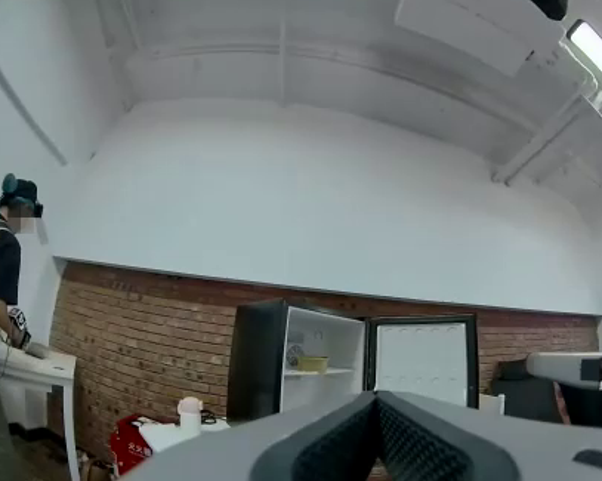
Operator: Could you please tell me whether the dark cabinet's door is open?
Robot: Yes, the cabinet's door is open.
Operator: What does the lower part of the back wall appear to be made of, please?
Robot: Reddish-brown brick
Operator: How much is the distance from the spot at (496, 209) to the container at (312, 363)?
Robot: 6.8 feet.
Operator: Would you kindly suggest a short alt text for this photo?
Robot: Tilted upward view of a high-ceilinged room
